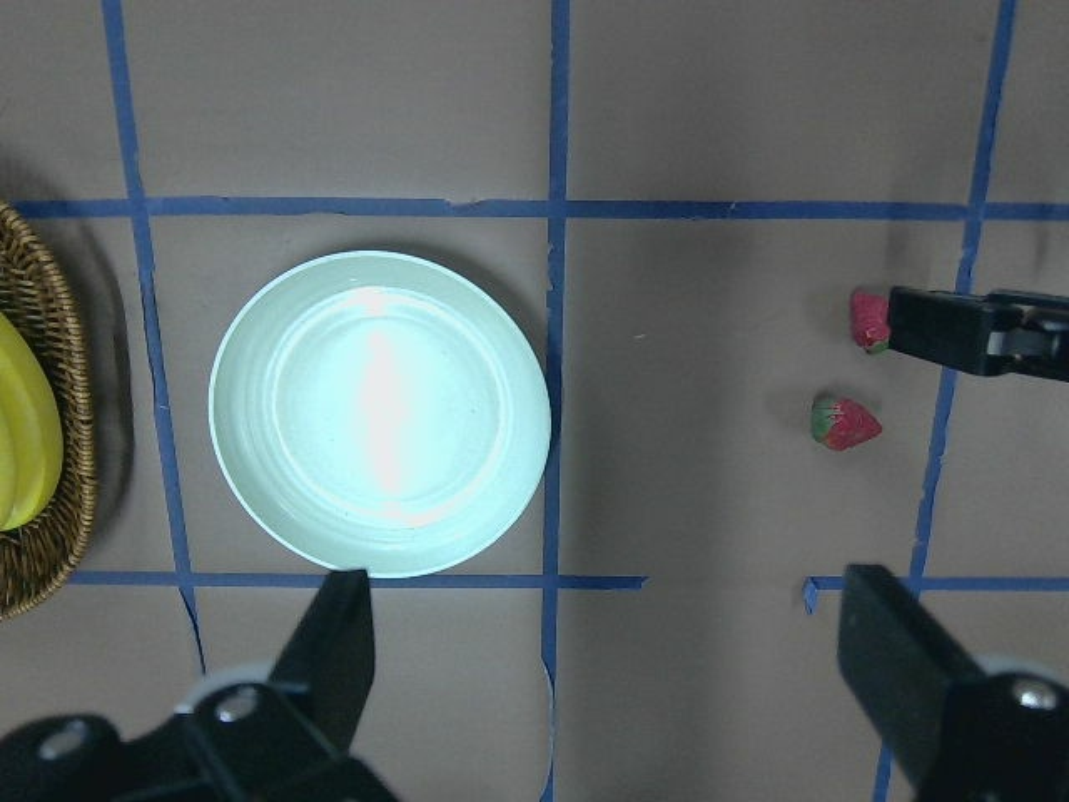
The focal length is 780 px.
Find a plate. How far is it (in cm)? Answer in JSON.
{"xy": [379, 400], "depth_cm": 46.7}
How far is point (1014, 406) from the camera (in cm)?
47.6
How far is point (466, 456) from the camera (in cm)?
47.6
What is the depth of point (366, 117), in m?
0.428
